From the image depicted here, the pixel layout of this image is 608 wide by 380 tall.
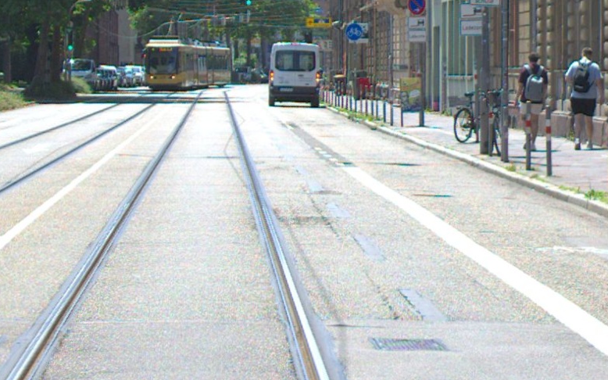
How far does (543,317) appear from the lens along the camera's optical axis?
54.4 ft

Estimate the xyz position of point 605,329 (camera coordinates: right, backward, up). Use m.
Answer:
(1.80, -16.06, -0.83)

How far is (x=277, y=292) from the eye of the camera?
18.1 meters

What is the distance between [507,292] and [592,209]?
1196 cm

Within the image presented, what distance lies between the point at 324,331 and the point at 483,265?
540 centimetres

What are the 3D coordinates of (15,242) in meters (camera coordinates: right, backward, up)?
(-2.42, -22.46, -0.44)

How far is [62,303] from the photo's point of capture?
56.3 ft

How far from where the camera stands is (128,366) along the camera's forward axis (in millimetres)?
13551

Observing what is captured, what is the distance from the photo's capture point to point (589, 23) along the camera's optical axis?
55947mm

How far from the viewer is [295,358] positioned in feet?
46.1

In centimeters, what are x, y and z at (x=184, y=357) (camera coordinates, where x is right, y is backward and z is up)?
(-62, -1389, -86)

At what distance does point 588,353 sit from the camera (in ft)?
48.0

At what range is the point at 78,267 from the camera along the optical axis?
20075 millimetres

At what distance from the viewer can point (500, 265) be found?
68.2ft
